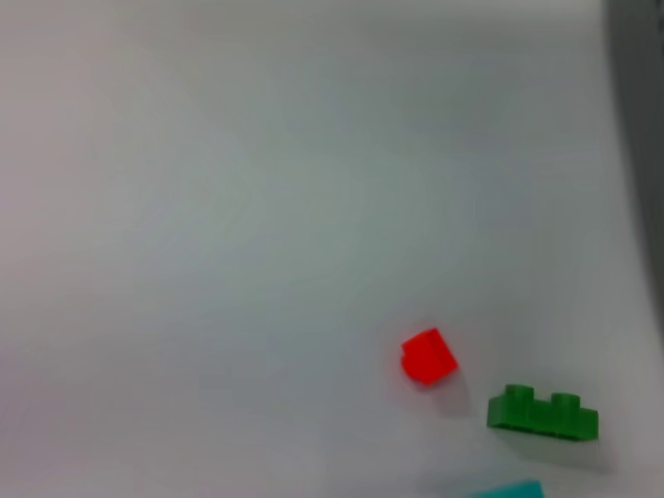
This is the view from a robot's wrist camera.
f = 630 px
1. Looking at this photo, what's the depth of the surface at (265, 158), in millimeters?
241 millimeters
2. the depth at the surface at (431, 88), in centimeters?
25.7 centimeters
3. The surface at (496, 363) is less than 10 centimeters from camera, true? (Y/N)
N
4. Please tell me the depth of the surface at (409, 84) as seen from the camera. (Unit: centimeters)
25.7 centimeters
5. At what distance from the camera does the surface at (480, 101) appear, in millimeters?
258 millimeters
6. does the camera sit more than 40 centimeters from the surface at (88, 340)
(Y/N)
N
